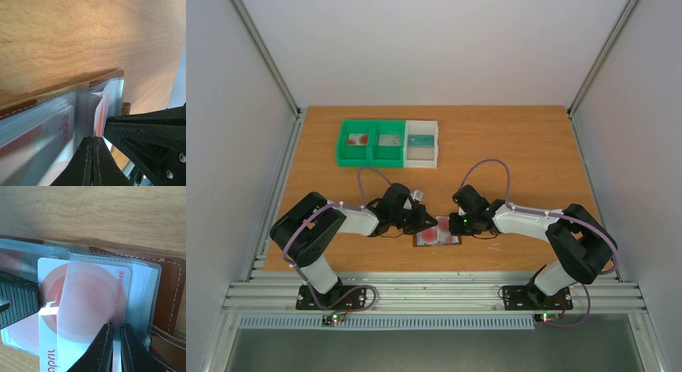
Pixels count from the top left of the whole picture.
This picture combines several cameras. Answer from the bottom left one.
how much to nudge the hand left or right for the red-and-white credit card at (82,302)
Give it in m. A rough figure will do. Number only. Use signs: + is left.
0.02
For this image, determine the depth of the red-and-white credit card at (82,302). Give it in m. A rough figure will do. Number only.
0.09
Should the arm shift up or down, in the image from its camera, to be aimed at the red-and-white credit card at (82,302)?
up
